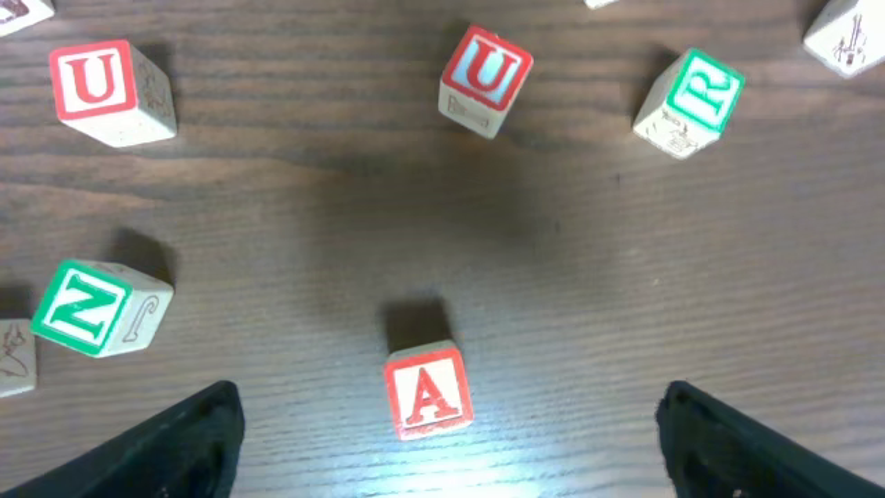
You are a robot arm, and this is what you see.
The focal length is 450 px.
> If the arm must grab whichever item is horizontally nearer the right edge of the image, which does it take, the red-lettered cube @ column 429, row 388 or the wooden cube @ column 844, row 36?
The wooden cube.
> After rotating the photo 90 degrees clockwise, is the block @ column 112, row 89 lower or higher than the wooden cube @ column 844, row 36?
Higher.
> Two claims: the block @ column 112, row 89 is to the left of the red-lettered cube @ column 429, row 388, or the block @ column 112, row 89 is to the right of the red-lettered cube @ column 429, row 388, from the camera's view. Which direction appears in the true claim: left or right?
Left.
